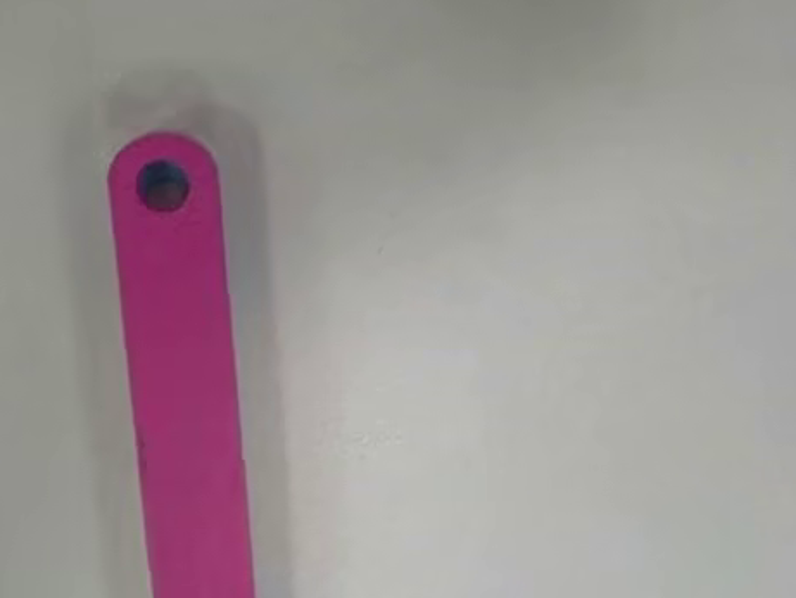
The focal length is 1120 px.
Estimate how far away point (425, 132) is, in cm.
20.9
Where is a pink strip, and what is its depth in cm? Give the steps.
Location: (163, 182)
Edge pixels: (139, 456), (240, 447)
Apparent size = √((240 - 139)² + (456 - 447)²) = 101 px
Real size ≈ 1.9 cm
Distance from the camera = focal length × real size / apparent size = 1120 × 1.9 / 101 = 21.1 cm
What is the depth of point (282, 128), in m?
0.21
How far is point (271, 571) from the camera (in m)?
0.23
